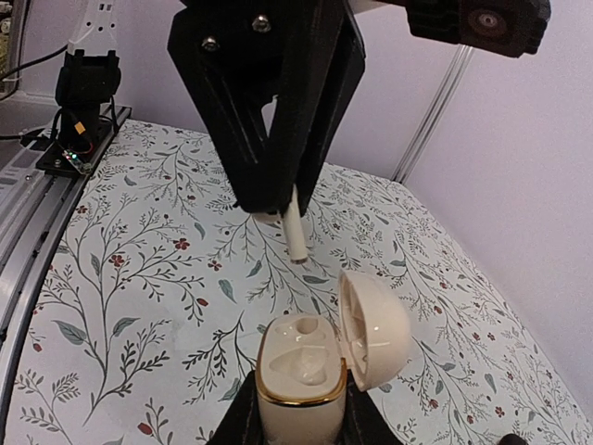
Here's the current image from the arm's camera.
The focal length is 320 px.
**Question:** Is point (x=293, y=338) nearer the camera than point (x=423, y=120), or is it the reverse?
A) point (x=423, y=120) B) point (x=293, y=338)
**Answer:** B)

**Question:** Is point (x=53, y=255) nearer the camera than point (x=331, y=125), or is it the reverse?
A) point (x=331, y=125) B) point (x=53, y=255)
**Answer:** A)

**Question:** Is point (x=55, y=306) nearer the camera than point (x=334, y=180), or is it the reverse?
A) point (x=55, y=306) B) point (x=334, y=180)
**Answer:** A)

**Question:** What's the 3D distance point (x=423, y=120) to point (x=276, y=174)?
A) 41.9 cm B) 21.1 cm C) 83.2 cm
**Answer:** C)

**Question:** Estimate the true distance between point (x=331, y=125) and point (x=293, y=338).
A) 15.6 cm B) 7.4 cm
**Answer:** B)

**Question:** the depth at point (x=276, y=174)?
A) 9.3 cm B) 1.0 cm C) 2.2 cm D) 4.5 cm
**Answer:** A)

**Question:** how far point (x=53, y=255) from point (x=334, y=180)
A) 203.3 cm B) 54.0 cm C) 84.0 cm D) 130.7 cm
**Answer:** B)

